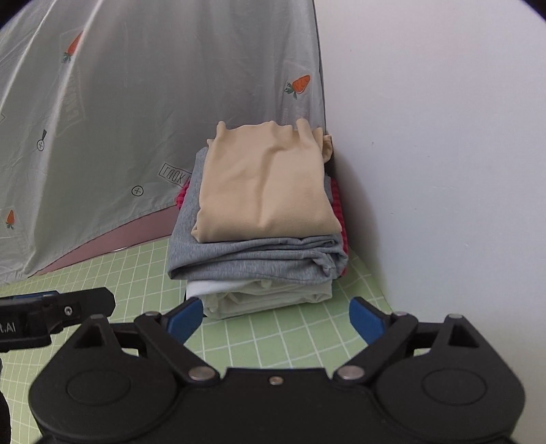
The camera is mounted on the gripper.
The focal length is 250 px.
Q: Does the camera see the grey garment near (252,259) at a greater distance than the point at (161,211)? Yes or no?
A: No
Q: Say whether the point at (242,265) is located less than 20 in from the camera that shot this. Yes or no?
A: Yes
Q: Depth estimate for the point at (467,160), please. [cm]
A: 17.9
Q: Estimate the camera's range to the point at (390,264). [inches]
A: 13.2
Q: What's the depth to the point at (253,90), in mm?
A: 431
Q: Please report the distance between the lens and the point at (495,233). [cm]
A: 16.8
